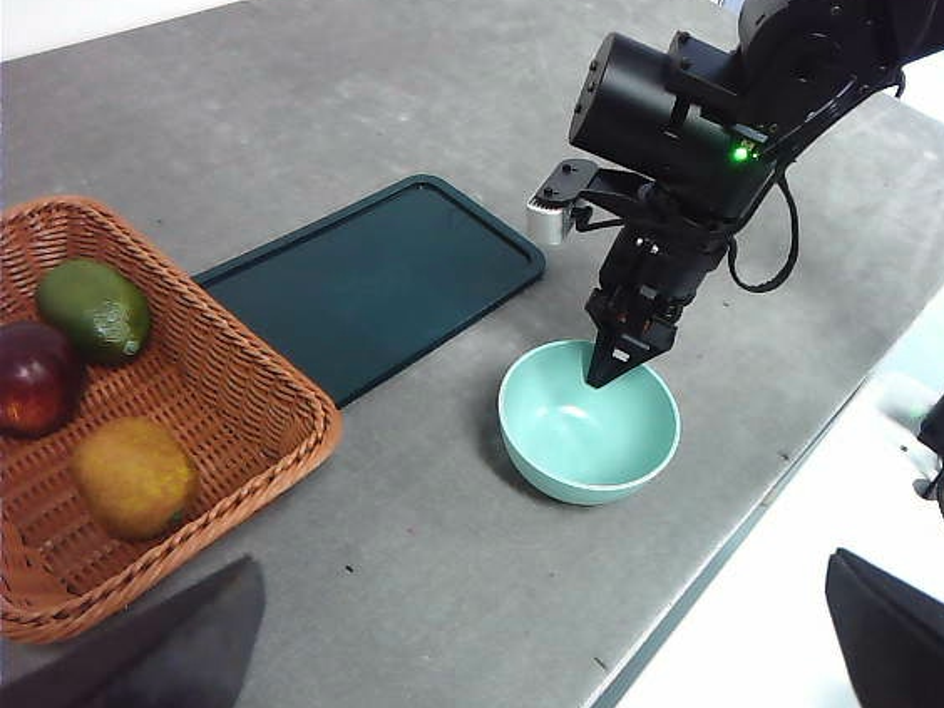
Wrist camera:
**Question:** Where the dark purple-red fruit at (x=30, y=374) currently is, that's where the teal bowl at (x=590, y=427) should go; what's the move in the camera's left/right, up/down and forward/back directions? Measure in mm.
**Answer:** left 322, then up 36, then back 108

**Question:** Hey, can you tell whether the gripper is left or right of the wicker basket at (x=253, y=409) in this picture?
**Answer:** right

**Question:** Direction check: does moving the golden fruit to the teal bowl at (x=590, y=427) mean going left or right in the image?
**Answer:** right

